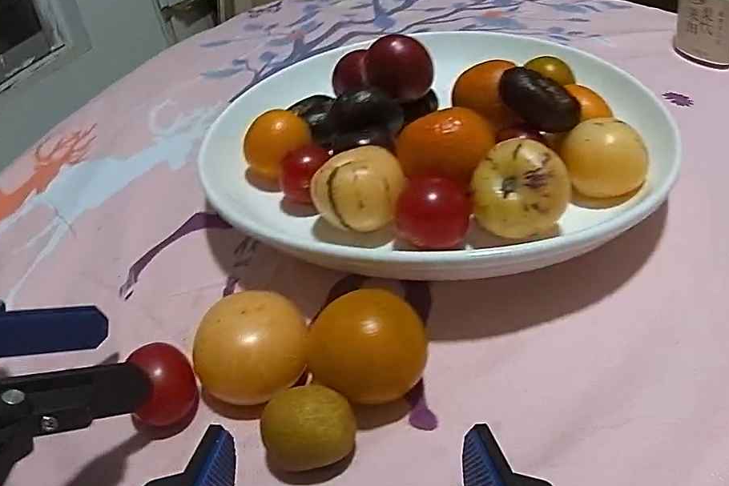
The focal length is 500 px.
<question>What width must the gripper clear to close on the orange fruit seen at [368, 344]?
A) 1.7 cm
B) 0.8 cm
C) 8.1 cm
D) 3.7 cm</question>
<answer>D)</answer>
<question>For my depth test, please say which of the white plate and the orange fruit seen at [368, 344] is the farther object.
A) the orange fruit
B) the white plate</question>
<answer>B)</answer>
<question>Estimate the true distance between the orange fruit seen at [368, 344] and the dark purple fruit seen at [532, 95].
A) 7.7 cm
B) 14.0 cm</question>
<answer>B)</answer>
